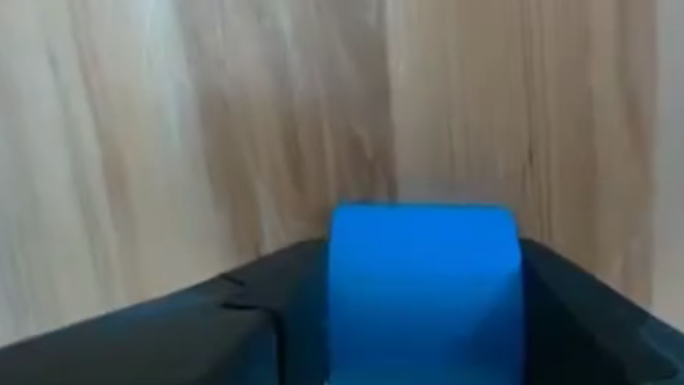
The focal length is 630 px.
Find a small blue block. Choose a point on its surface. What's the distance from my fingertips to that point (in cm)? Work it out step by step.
Where the fingertips would meet: pixel (412, 272), depth ≈ 11.0 cm
Small blue block: pixel (427, 281), depth ≈ 8.7 cm
Forward = object depth - fingertip depth = 8.7 - 11.0 = -2.3 cm
Right of the fingertips ≈ 0.0 cm
Down from the fingertips ≈ -0.3 cm
Straight-line distance = √(forward² + right² + down²) = √((-2.3)² + 0.0² + (-0.3)²) = 2.3 cm
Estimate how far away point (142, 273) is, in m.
0.113
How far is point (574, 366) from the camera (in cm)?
7.4
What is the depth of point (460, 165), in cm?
10.3
